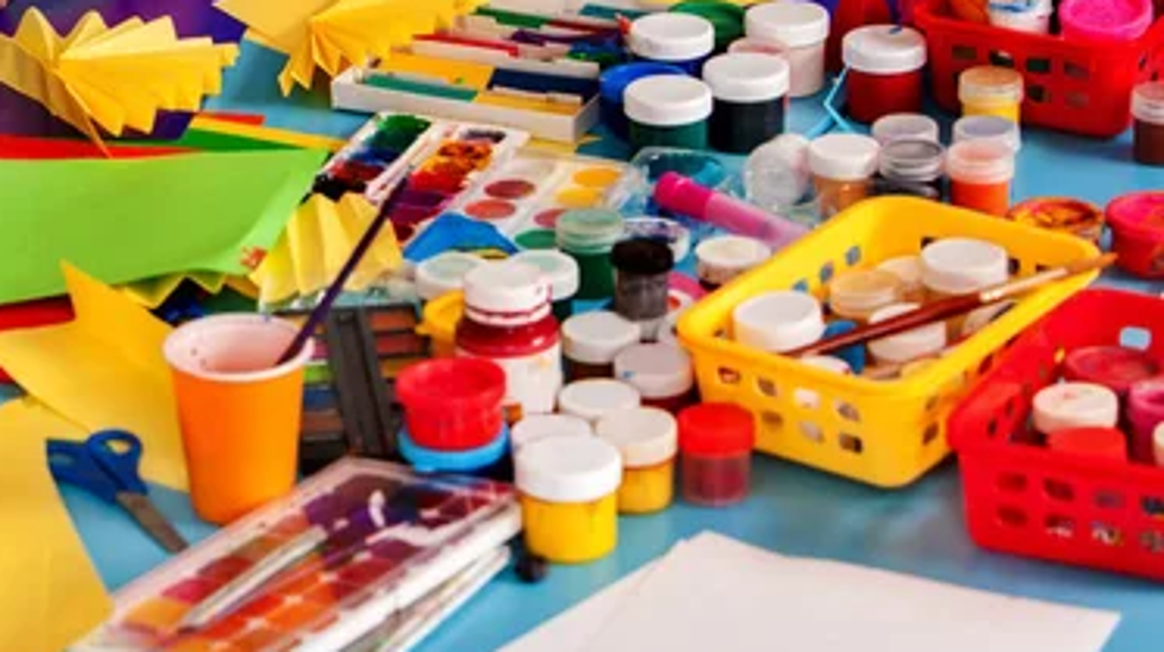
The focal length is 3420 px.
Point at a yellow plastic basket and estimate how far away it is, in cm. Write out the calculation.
Pixel: (859, 403)
Edge pixels: (703, 400), (1078, 238)
Size in the image = √((1078 - 703)² + (400 - 238)²) = 408 px
Actual size ≈ 18.1 cm
Distance = focal length · actual size / size in the image = 3420 · 18.1 / 408 = 151.7 cm
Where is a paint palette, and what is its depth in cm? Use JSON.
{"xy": [307, 594], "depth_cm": 143.7}
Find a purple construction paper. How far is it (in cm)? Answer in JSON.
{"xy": [1, 110], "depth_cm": 197.0}
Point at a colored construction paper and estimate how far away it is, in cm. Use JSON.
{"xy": [17, 226], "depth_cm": 178.9}
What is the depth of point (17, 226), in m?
1.79
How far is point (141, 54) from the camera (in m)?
1.96
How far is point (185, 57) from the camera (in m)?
1.95
